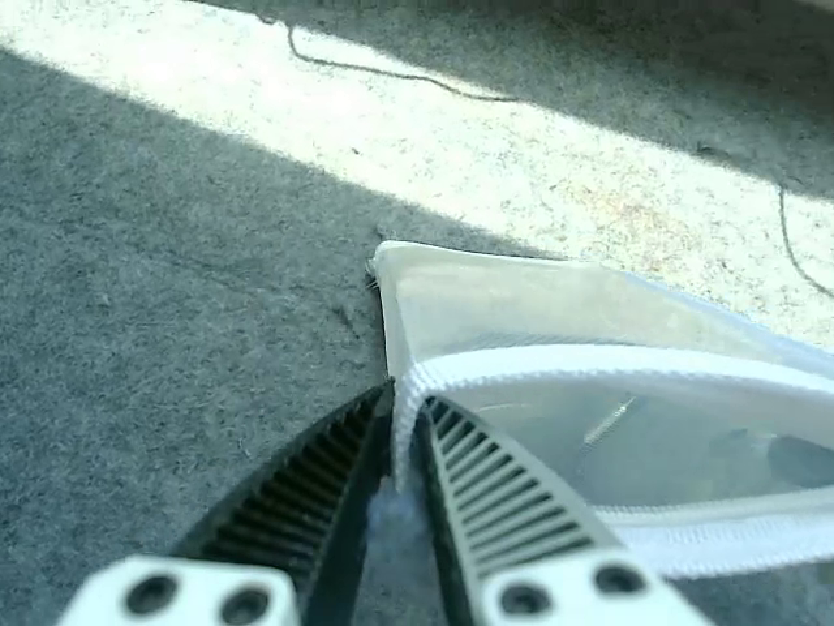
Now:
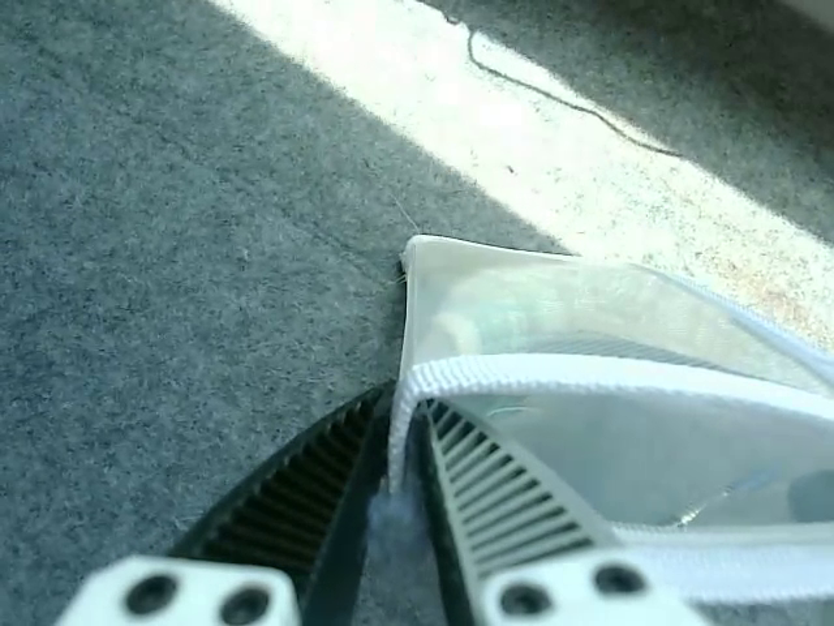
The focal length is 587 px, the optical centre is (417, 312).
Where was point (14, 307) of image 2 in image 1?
out of view
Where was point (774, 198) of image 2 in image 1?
[614, 118]
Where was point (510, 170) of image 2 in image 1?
[355, 152]
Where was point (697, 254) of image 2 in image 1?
[552, 188]
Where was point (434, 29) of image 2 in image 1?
[252, 33]
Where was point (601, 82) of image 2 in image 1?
[427, 47]
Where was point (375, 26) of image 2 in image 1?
[191, 44]
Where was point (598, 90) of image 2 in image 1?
[426, 55]
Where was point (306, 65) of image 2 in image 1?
[130, 98]
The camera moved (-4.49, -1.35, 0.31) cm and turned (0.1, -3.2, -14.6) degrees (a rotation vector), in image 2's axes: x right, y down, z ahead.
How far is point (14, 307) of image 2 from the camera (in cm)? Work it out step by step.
Same point in image 1: out of view, so can't triangulate
Depth by eye: about 28.6 cm
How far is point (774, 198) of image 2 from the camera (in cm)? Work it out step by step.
Same point in image 1: (614, 118)
Lens distortion: small
Corrected for the turn = (614, 118) rotated by (-0.1, 3.2, 14.6) degrees = (695, 176)
Shift in x = 695 - 774 = -79 px
Pixels from centre = 695 - 417 = 278 px
Depth = (focal length * move right - pixels from centre * move ahead) / shift = (587 * (-4.49) - 278 * 0.31) / (-79) = (-2635.63 - 86.18) / (-79) = -2721.81 / (-79) = 34.5 cm
